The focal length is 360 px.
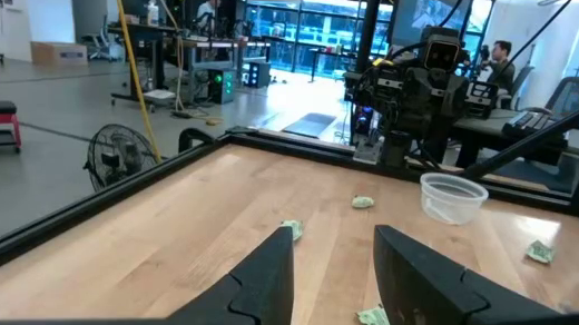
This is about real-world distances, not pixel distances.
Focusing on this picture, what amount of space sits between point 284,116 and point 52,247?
4343mm

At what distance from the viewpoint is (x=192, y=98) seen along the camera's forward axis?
4.90 meters

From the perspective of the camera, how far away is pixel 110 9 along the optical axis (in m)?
5.99

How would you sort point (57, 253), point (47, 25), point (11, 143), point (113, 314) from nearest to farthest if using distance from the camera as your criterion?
point (113, 314) < point (57, 253) < point (11, 143) < point (47, 25)

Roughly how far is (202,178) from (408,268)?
571mm

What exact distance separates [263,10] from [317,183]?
196.86 inches

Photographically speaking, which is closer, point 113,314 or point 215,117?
point 113,314

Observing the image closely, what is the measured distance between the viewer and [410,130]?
72.8 cm

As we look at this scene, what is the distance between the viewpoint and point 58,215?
1.416 feet

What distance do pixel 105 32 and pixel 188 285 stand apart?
6.87 meters

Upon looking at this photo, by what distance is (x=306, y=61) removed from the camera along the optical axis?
17.018 feet

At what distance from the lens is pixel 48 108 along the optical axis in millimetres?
4058

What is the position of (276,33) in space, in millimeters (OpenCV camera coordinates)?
(-181, -1832, 5205)

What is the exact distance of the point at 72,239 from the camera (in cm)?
41.4

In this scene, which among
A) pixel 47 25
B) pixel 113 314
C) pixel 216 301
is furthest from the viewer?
pixel 47 25

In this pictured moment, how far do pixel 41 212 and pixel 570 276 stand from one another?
240.4 cm

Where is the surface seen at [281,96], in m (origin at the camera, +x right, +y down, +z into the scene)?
(-0.123, -0.981, 5.411)

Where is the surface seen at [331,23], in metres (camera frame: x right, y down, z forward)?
(0.573, -1.895, 4.979)

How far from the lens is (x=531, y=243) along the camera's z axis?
526 mm

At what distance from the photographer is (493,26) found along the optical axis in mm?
4856

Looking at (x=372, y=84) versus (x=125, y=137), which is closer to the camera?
(x=372, y=84)

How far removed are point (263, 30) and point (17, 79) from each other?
347.8 centimetres

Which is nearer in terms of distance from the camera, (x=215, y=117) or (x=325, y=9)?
(x=215, y=117)
